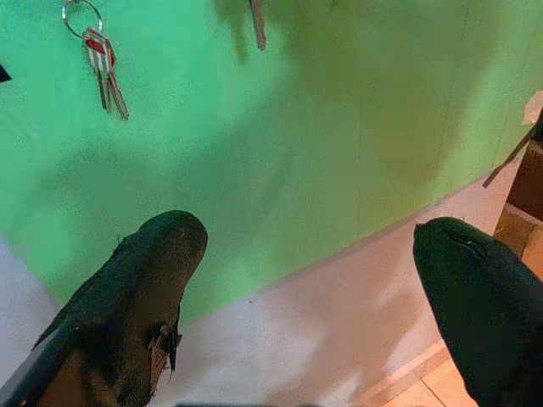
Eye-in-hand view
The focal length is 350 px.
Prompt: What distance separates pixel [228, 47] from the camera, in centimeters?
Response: 22.4

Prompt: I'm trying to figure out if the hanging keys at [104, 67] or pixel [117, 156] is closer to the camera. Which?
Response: hanging keys at [104, 67]

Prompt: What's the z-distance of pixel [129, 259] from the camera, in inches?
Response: 2.8

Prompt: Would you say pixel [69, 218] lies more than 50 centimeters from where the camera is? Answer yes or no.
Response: No

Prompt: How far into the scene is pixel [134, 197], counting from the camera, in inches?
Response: 9.8

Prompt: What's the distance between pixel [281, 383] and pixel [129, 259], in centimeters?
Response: 54.7

